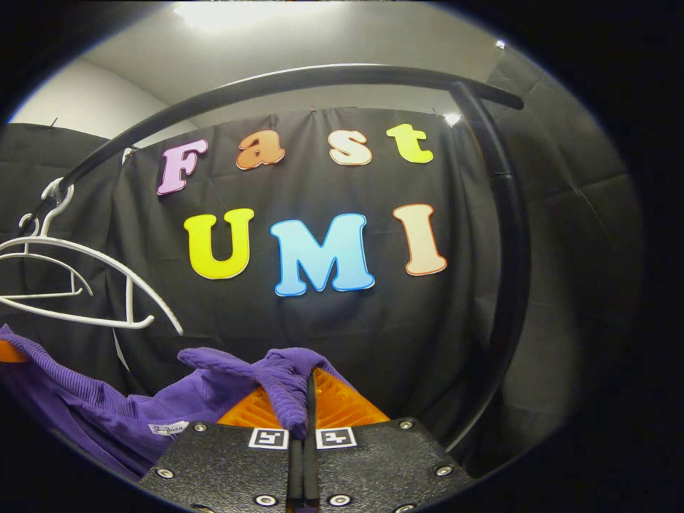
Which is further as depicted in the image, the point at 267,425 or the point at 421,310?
the point at 421,310

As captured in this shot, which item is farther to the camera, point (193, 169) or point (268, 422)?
point (193, 169)

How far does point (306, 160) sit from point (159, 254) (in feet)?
2.72

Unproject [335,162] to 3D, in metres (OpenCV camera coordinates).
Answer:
(-0.015, -0.466, 0.922)

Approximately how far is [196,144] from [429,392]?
1.79 m

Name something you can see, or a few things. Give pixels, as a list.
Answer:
- cloth [144,410]

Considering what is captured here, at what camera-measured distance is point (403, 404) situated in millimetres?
785

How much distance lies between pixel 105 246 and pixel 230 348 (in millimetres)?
965

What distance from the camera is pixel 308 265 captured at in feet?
2.73

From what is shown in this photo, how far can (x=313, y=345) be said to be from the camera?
2.585ft

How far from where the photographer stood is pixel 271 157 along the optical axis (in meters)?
0.92

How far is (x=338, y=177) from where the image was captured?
2.976ft

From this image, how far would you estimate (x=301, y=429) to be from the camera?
2.67 inches

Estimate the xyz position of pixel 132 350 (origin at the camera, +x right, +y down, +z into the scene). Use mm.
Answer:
(-1003, 539, 676)

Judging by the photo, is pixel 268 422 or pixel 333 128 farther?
pixel 333 128

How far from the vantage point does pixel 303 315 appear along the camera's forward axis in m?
0.81

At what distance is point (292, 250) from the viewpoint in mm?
838

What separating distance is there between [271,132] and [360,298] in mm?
970
